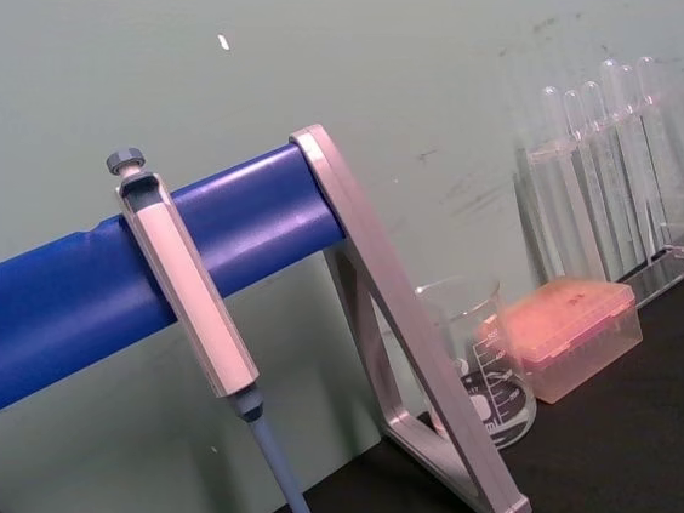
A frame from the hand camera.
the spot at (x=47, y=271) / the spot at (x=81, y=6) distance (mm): 274
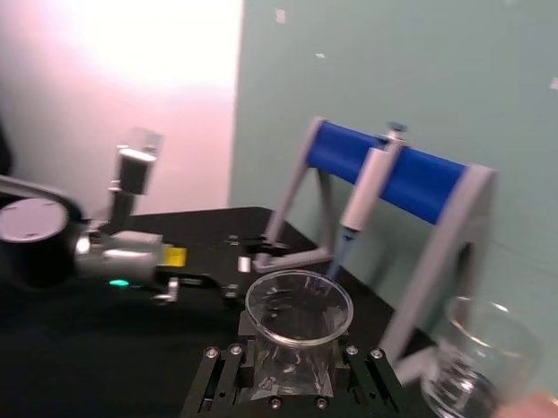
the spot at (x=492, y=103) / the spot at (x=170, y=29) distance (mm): 805
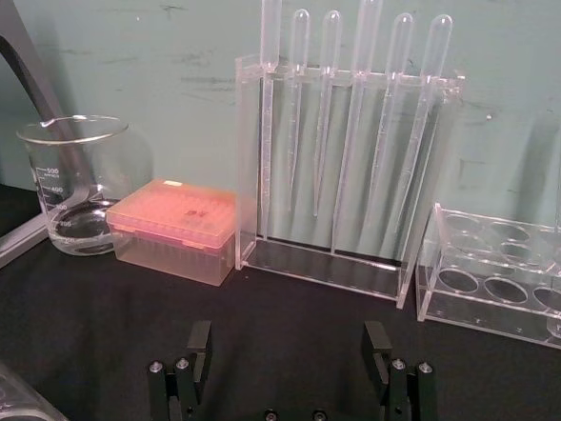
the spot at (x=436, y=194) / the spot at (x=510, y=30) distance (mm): 137
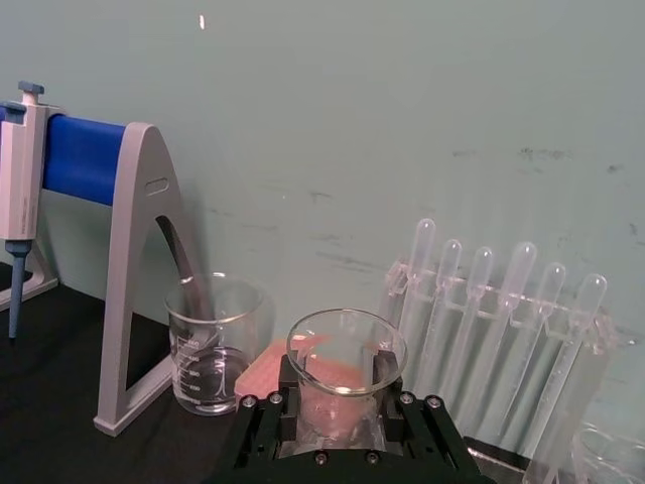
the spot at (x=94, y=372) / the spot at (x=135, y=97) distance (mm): 305
